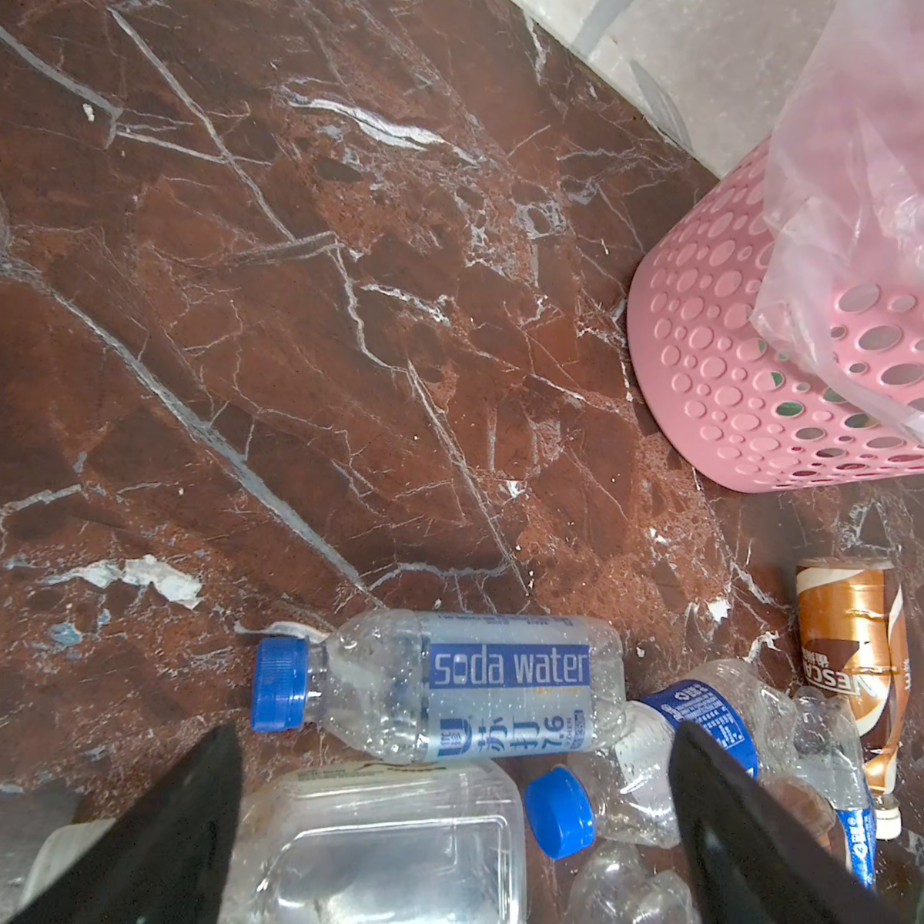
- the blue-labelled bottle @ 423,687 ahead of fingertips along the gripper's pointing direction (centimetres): 8
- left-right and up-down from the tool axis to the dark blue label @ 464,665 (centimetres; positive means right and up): [1, -8]
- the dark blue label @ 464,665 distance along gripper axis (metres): 0.09
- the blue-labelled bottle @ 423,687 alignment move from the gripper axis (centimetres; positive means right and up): [-1, -8]
